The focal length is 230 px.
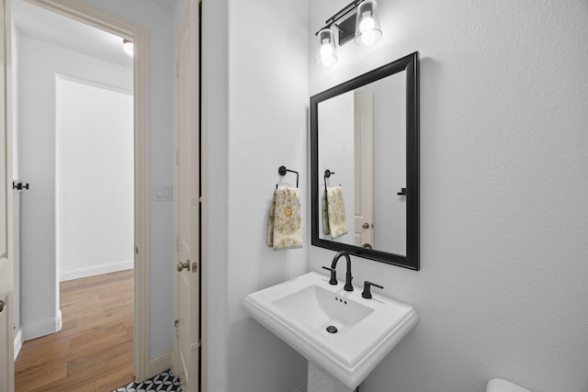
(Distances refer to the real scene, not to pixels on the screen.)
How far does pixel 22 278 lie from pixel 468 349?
3.00 meters

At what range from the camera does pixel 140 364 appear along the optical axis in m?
1.57

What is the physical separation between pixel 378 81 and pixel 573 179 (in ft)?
2.35

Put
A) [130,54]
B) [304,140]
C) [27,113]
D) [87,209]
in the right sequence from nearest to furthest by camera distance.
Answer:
[304,140] < [27,113] < [130,54] < [87,209]

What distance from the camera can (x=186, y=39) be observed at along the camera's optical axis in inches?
50.2

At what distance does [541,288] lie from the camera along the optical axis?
67 centimetres

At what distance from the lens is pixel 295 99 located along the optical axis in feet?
4.22

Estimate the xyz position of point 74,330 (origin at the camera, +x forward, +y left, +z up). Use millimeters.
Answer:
(2053, 1915, -1180)

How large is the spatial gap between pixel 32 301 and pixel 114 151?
85.0 inches

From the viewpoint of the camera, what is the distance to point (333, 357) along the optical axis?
0.68 metres

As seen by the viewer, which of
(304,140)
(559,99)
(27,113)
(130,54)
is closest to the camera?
(559,99)

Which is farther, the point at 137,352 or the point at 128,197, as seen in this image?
the point at 128,197

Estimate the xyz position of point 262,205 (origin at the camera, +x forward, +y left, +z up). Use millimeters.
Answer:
(1141, 154, -45)

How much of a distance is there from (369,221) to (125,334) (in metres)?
2.29

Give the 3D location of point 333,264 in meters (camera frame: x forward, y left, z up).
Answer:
(1.03, -0.17, -0.30)

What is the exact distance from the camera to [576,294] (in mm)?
627

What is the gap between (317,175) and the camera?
1.31 meters

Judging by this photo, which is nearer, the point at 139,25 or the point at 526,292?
the point at 526,292

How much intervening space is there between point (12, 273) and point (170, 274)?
862 millimetres

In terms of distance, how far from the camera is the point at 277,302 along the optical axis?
102 centimetres

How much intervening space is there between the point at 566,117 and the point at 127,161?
4.31 m

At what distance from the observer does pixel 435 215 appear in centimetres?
89

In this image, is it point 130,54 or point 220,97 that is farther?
point 130,54
